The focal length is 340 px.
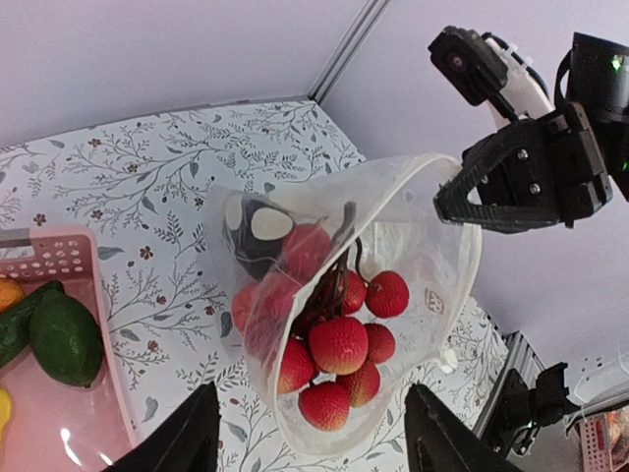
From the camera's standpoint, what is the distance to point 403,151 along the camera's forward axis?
687mm

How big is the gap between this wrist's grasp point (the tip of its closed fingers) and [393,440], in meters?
0.362

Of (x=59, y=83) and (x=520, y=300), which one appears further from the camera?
(x=520, y=300)

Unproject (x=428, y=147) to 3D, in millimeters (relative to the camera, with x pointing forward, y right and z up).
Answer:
(646, 242, 174)

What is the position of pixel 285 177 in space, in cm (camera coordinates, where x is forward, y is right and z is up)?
(54.2, -4.2, 8.8)

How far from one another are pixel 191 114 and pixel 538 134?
510 mm

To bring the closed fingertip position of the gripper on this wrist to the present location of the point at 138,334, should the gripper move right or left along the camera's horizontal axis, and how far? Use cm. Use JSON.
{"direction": "left", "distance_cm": 17.9}

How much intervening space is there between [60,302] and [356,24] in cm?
71.9

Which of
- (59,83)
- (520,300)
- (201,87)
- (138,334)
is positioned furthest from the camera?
(520,300)

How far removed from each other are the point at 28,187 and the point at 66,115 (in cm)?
13.1

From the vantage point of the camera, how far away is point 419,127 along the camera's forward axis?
2.120 ft

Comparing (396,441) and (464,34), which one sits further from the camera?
(396,441)

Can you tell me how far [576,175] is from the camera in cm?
15.3

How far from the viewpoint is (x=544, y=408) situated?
37.9 centimetres

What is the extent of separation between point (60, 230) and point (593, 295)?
0.845 meters

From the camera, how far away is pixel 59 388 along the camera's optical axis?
229 millimetres

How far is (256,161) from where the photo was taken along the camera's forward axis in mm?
531

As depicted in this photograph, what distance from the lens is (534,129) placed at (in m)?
0.165

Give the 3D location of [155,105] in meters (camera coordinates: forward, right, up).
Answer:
(0.491, -0.259, 0.210)

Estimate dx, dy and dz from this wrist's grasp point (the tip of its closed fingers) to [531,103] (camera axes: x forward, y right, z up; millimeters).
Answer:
(85, 145, 137)

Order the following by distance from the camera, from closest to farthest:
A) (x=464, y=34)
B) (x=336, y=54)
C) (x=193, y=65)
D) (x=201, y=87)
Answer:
1. (x=464, y=34)
2. (x=193, y=65)
3. (x=201, y=87)
4. (x=336, y=54)

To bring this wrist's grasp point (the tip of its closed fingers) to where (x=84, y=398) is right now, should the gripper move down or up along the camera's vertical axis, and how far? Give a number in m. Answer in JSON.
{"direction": "down", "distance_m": 0.105}

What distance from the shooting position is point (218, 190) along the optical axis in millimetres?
457

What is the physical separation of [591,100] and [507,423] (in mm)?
521

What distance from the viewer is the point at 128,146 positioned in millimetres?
423

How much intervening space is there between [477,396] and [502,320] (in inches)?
10.03
